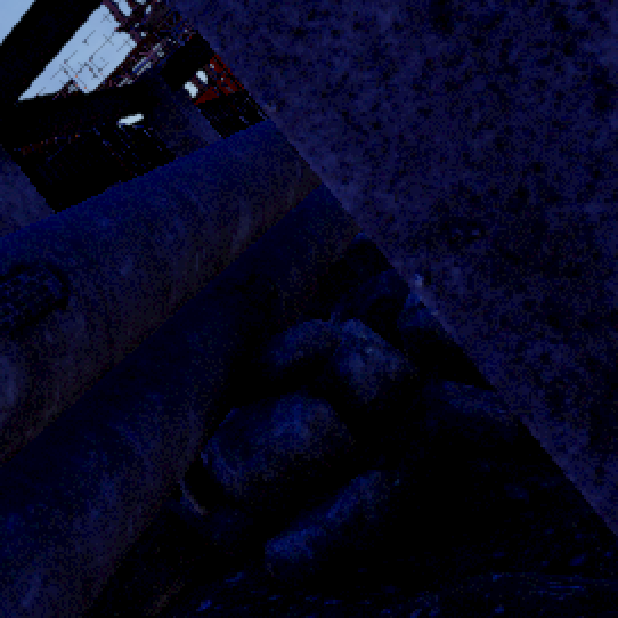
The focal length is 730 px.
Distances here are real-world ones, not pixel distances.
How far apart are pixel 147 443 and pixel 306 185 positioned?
101 inches

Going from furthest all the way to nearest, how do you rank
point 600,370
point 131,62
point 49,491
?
point 131,62, point 49,491, point 600,370

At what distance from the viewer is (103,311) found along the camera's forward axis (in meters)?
2.61

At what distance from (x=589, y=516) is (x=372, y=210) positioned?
9.30ft

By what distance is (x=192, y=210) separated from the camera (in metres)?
3.45

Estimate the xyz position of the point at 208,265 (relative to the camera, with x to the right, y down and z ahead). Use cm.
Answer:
(-51, -22, 356)

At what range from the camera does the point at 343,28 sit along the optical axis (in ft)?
2.39

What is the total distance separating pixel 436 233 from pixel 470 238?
3 cm

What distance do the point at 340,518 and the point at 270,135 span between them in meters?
2.52

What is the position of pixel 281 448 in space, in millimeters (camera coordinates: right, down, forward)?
(-174, 698, 3965)

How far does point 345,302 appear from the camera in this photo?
597 cm

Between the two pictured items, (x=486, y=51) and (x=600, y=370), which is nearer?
(x=486, y=51)

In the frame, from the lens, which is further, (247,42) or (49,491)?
(49,491)

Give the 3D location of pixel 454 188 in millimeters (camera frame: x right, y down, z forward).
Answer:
(143, -127, 765)

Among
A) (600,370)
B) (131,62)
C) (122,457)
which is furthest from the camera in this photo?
(131,62)

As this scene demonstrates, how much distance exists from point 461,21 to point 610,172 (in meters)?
0.20

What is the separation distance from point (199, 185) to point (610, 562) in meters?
2.30

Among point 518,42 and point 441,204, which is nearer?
point 518,42

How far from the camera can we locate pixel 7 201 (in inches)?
274

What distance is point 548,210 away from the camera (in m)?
0.75

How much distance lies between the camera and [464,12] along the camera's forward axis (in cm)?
70

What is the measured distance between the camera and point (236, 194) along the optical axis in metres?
3.93

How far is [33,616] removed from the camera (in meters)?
2.46
